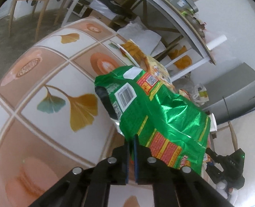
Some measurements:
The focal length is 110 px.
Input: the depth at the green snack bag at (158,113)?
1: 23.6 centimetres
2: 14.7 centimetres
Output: 2
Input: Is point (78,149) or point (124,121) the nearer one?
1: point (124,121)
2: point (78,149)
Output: 2
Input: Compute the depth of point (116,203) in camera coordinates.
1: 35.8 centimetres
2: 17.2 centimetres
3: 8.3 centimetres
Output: 3
